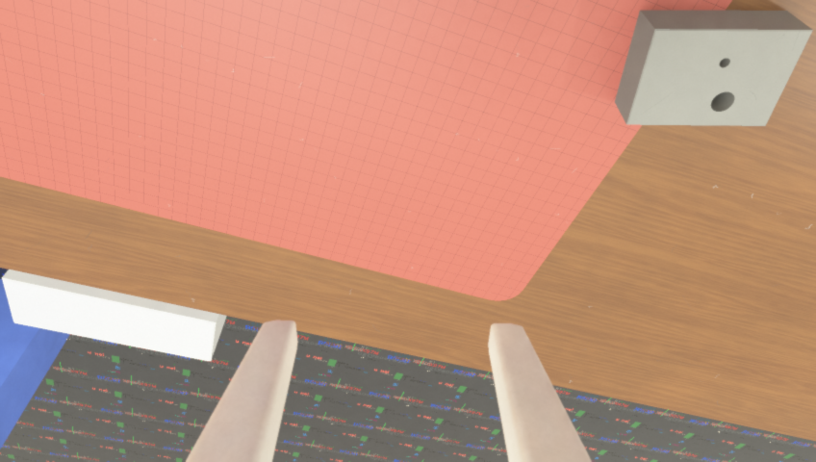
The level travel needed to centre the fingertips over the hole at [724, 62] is 6 inches.
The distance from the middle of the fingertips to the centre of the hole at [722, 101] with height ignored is 6 inches.
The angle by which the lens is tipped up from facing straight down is 42 degrees.
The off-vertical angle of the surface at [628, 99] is 1 degree.
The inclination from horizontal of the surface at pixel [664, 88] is 0 degrees.
